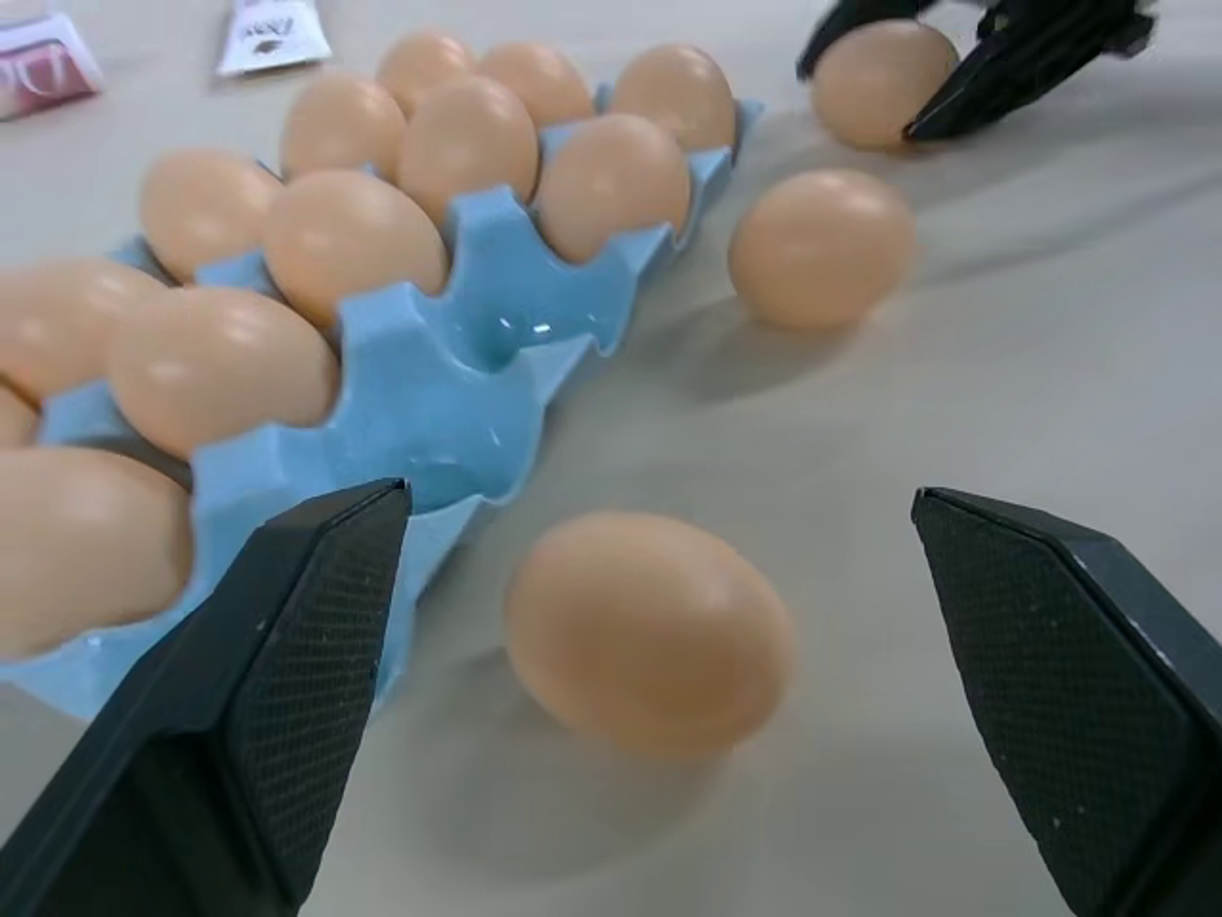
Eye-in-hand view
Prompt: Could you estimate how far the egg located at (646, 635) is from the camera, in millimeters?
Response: Roughly 112 millimeters

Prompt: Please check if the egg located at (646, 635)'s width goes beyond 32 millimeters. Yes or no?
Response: Yes

